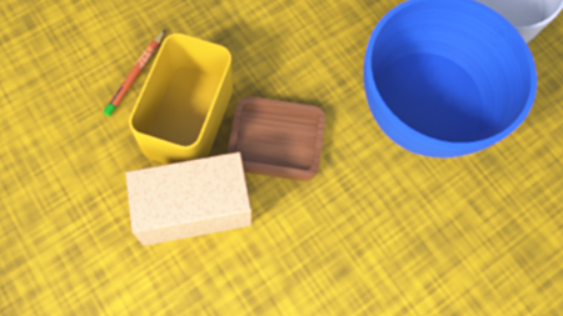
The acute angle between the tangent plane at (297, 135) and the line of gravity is 90 deg.
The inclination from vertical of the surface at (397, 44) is 18 deg.
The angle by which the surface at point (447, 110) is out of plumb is 90 deg.
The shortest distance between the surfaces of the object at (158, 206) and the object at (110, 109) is 78 mm.
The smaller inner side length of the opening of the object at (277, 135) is 58 mm.
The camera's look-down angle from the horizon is 72 deg.
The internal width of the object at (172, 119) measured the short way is 60 mm.
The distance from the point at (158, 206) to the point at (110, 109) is 132 mm.
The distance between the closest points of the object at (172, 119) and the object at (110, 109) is 26 mm.
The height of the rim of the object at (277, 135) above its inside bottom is 8 mm.
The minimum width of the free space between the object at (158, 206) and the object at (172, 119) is 9 mm.
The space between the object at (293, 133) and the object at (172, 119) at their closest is 11 mm.
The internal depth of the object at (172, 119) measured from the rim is 64 mm.
